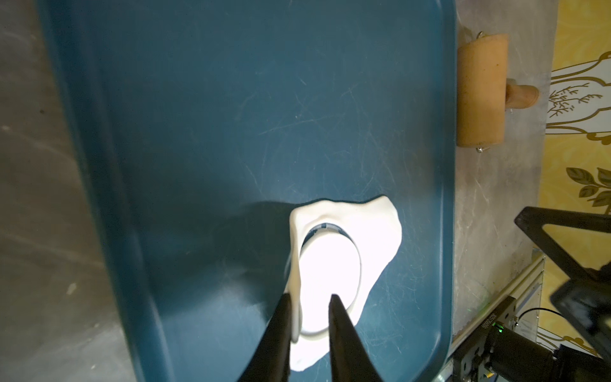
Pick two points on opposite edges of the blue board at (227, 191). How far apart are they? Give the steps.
Real span ≈ 27.8 cm
Opposite edges: (87, 191), (453, 191)
Span in pixels = 453 - 87 = 366 px
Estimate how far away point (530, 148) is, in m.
0.379
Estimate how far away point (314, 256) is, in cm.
14.0
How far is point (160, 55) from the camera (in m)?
0.095
